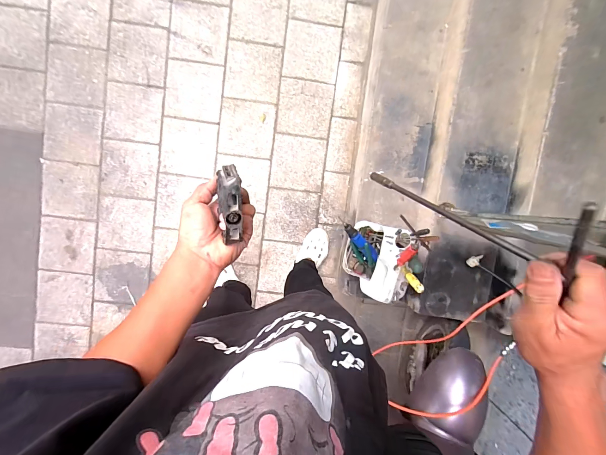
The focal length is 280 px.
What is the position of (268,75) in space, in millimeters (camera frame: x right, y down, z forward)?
(-155, -675, 1245)

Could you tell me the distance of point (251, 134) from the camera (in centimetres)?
127.0

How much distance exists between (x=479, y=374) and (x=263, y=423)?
1018mm

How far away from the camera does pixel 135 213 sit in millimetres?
1259

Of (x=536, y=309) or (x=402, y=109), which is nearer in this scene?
(x=536, y=309)

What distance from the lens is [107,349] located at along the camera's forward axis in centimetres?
30.4

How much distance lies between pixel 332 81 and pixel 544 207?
0.962 metres

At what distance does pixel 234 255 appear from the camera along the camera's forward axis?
1.284 feet

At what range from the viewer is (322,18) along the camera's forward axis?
1.231 metres

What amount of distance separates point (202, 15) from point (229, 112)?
417 mm

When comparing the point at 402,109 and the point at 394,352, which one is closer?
the point at 402,109

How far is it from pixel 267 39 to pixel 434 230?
3.497 ft

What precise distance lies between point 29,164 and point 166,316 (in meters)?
1.383

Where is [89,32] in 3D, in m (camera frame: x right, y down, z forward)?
(-0.905, -0.827, 1.189)

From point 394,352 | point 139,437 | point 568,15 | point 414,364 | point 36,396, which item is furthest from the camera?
point 394,352

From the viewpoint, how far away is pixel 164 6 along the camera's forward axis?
119.8 centimetres

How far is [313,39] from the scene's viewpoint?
123.6cm

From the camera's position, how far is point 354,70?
1.256 m

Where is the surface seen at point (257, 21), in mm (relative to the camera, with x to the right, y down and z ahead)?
(-197, -889, 1215)

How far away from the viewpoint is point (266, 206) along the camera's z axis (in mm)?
1306

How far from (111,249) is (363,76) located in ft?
4.535

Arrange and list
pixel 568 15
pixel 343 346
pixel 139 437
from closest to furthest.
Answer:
1. pixel 139 437
2. pixel 343 346
3. pixel 568 15

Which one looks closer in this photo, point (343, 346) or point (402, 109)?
point (343, 346)
